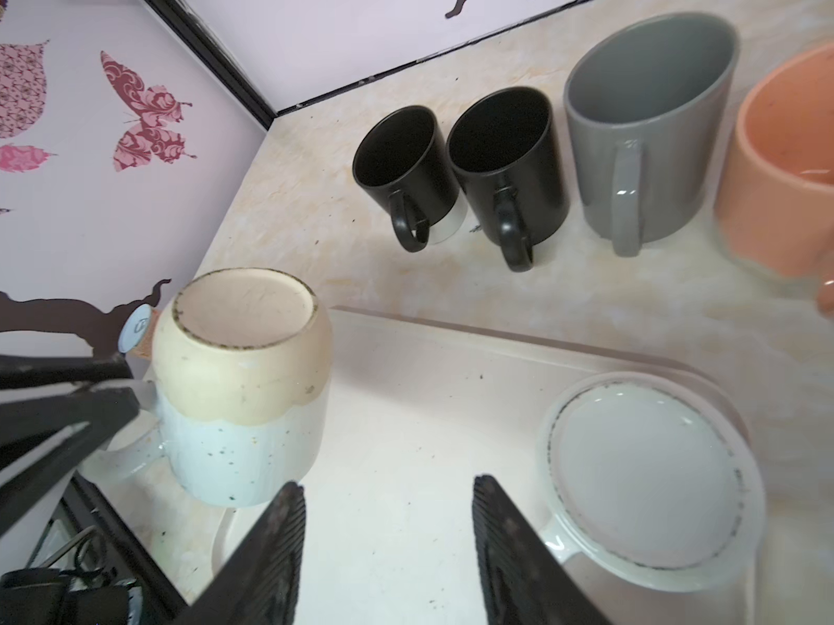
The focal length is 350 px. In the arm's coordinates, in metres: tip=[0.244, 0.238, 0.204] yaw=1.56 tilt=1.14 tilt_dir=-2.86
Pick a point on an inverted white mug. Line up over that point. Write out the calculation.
Inverted white mug: at (642, 476)
Going straight down, the gripper lands at: (538, 524)
Error right in the image: about 0.063 m
Error up in the image: about 0.012 m
Image right, in the arm's axes = (cos(yaw), sin(yaw)) = (cos(1.56), sin(1.56)) = (0.011, 1.000)
Image up, in the arm's axes = (-sin(yaw), cos(yaw)) = (-1.000, 0.011)
Move = error right * image right + error up * image up = 0.063 * (0.011, 1.000) + 0.012 * (-1.000, 0.011) = (-0.011, 0.063) m
New position = tip + move = (0.244, 0.238) + (-0.011, 0.063) = (0.233, 0.301) m
Length of the move = sqrt((-0.011)^2 + 0.063^2) = 0.064 m
Already lined up (within 0.02 m)? 0.064 >= 0.02, so no
